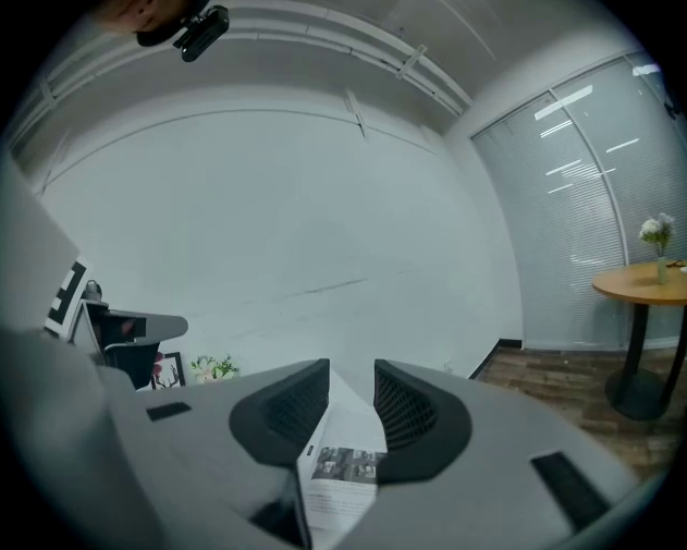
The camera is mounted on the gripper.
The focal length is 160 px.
<question>I want to know how far the spot at (275, 309) is from the camera.</question>
<answer>589 millimetres</answer>
<question>Could you check which is nearer to the camera, the spot at (468, 355) or the spot at (388, 241)?</question>
<answer>The spot at (388, 241)</answer>
<question>Between the spot at (340, 279) and the spot at (473, 199), which is at greater depth?</question>
<answer>The spot at (473, 199)</answer>
<question>Distance of the spot at (236, 283) from camera < 300 millimetres? Answer yes or no.</question>
<answer>No</answer>
<question>How long would a straight line from the spot at (340, 279) to the spot at (473, 199) be?</question>
<answer>1796 millimetres</answer>
<question>What's the distance to the spot at (324, 165) from the camera position?</question>
<answer>772 millimetres</answer>
<question>Checking: how far is the spot at (468, 355) from the spot at (236, 283)?</question>
<answer>1580 millimetres</answer>
